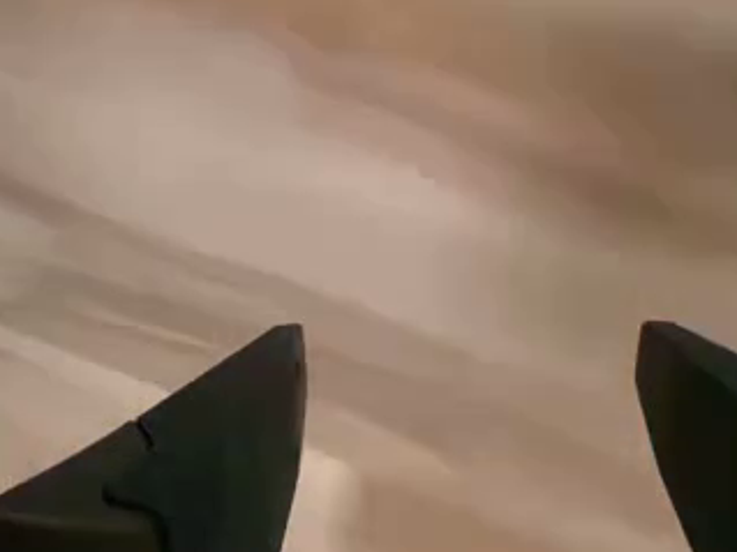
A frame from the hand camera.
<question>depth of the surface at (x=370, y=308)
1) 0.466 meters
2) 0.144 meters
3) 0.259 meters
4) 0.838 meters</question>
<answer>3)</answer>
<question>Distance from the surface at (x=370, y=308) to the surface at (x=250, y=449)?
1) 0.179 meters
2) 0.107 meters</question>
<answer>1)</answer>
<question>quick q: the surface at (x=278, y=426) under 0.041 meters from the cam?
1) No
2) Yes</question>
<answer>1)</answer>
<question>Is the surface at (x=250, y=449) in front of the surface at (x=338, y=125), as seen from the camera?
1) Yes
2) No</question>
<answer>1)</answer>
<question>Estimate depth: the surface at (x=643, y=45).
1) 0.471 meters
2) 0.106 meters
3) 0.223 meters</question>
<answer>3)</answer>
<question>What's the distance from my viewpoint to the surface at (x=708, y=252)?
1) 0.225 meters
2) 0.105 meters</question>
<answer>1)</answer>
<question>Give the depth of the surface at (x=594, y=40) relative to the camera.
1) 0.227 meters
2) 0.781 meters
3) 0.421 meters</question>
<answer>1)</answer>
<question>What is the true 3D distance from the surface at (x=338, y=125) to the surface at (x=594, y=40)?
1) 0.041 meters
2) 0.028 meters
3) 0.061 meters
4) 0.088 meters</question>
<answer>4)</answer>
